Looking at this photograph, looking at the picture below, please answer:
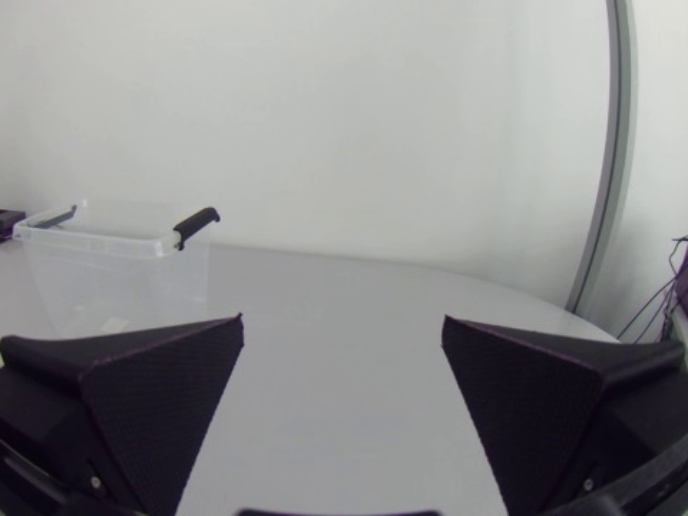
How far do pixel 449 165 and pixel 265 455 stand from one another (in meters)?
0.684

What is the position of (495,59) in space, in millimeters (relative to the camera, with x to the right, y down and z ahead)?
(364, -472, 615)

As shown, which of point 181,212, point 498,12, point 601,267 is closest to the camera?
point 181,212

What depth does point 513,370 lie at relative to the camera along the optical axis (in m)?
0.063

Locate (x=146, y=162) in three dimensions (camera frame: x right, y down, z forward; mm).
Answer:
(-515, -242, 713)

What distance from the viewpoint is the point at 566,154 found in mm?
691

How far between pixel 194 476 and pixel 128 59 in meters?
0.933

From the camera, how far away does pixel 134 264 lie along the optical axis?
28.3 centimetres

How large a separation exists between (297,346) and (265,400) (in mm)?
116

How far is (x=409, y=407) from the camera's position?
348mm

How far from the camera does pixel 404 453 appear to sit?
0.283m

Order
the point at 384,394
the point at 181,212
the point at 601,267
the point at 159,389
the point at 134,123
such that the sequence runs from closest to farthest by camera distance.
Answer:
the point at 159,389, the point at 384,394, the point at 181,212, the point at 601,267, the point at 134,123

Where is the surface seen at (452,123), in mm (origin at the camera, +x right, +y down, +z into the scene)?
(250, -308, 679)

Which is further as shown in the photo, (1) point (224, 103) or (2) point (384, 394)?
(1) point (224, 103)

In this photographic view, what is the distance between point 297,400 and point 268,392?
0.118 feet

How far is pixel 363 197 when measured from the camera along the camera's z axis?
74.4cm

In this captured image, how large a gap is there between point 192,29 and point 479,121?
740 mm

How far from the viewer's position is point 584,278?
1.881 feet

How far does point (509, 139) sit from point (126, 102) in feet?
3.263

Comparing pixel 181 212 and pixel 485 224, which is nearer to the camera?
pixel 181 212

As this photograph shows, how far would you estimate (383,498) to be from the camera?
23.2 centimetres

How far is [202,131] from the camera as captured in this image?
689mm
